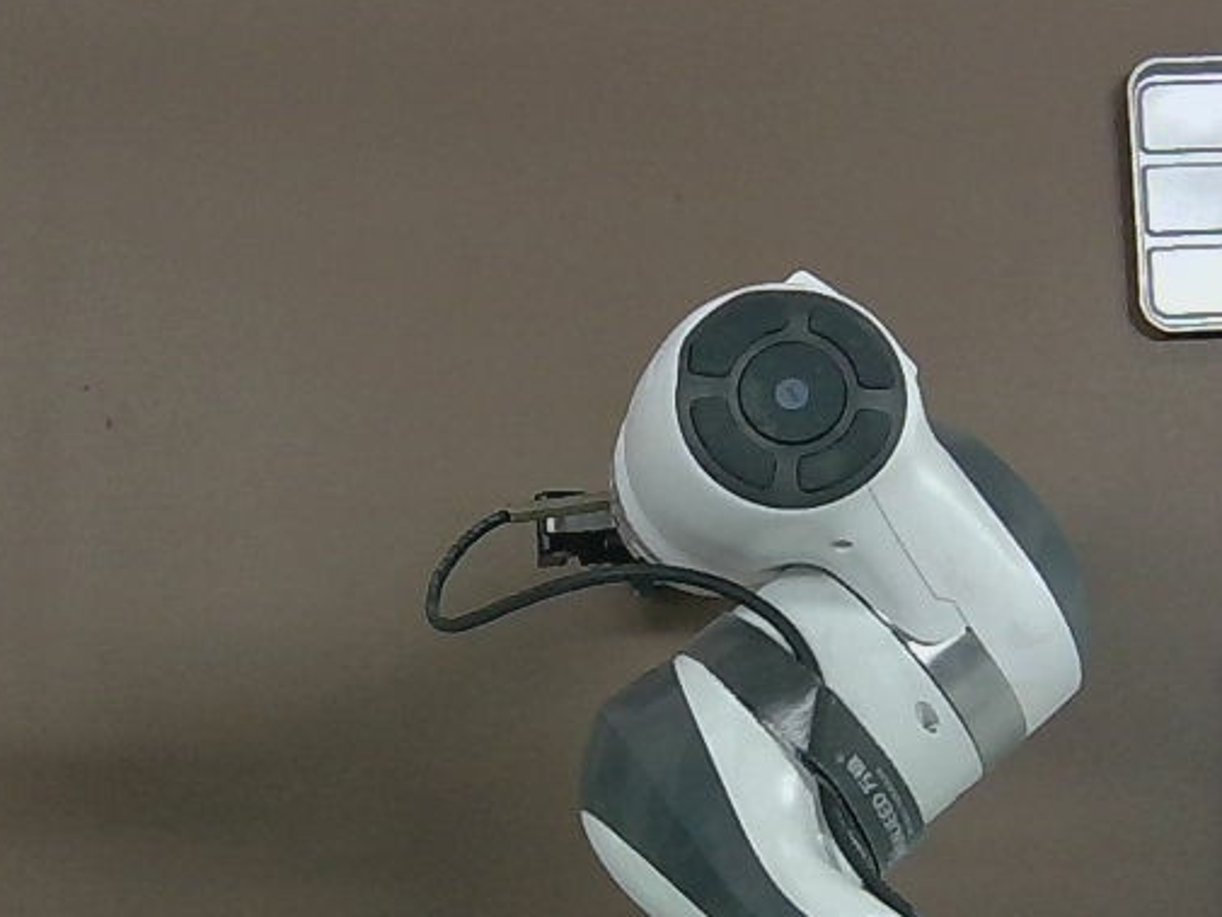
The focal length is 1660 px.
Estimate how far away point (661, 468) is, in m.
0.51
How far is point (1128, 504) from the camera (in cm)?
85.9
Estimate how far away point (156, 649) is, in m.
0.85
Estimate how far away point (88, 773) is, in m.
0.84
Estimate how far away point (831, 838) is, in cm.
50.9
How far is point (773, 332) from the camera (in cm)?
48.5
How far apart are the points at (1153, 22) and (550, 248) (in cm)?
34.2
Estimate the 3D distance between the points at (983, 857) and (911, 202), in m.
0.34
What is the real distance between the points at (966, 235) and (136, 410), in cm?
44.3
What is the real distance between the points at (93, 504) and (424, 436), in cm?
17.3
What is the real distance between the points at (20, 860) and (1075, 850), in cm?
53.6
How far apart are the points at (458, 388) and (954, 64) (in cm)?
31.5
